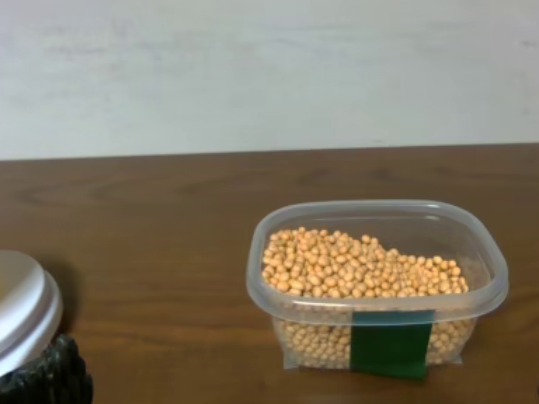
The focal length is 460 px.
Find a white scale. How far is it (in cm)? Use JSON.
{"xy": [6, 337], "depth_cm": 28.4}
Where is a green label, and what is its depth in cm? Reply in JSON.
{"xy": [389, 344], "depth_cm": 26.6}
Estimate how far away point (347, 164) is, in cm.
57.1
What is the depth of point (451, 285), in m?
0.293
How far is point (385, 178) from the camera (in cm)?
53.4
